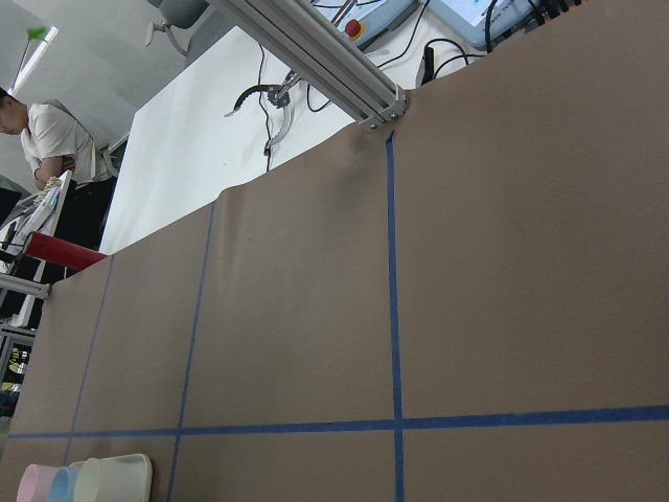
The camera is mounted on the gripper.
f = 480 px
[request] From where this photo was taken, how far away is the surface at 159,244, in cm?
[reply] Its depth is about 98 cm.
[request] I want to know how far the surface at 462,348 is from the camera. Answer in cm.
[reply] It's about 46 cm away.
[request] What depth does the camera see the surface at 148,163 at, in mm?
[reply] The surface at 148,163 sits about 1457 mm away.
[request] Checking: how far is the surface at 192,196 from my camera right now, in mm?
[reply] Looks like 1186 mm.
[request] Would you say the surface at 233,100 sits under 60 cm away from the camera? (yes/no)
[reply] no
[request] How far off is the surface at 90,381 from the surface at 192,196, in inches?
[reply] Straight line: 19 in.
